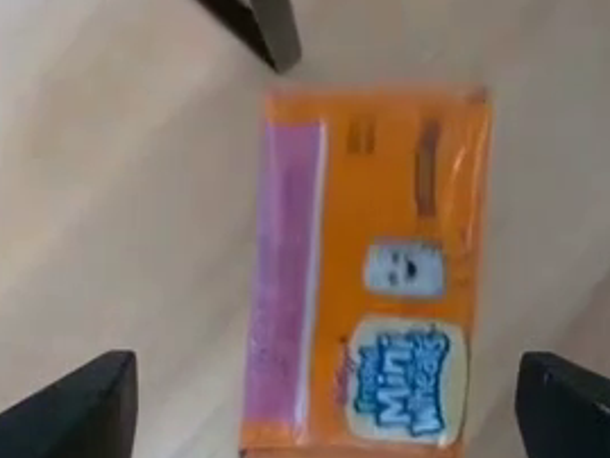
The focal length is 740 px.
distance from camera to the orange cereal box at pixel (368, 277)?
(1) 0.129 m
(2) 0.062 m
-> 1
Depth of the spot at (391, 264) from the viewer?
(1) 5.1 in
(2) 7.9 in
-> 1
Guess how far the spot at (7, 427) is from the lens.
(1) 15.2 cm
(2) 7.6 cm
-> 2
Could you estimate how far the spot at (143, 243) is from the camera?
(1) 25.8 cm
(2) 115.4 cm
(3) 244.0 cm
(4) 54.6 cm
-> 1
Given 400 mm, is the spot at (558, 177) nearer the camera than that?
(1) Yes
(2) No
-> 1
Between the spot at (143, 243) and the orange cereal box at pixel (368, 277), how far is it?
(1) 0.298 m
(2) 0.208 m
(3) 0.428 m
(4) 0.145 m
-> 4
